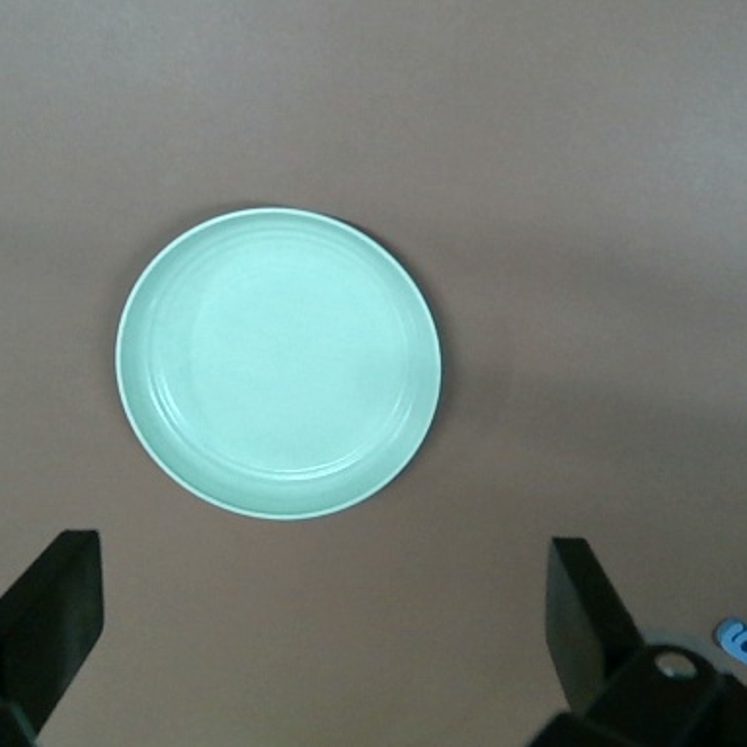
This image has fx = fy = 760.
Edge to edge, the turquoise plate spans 7.8 inches.
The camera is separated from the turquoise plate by 19.0 inches.
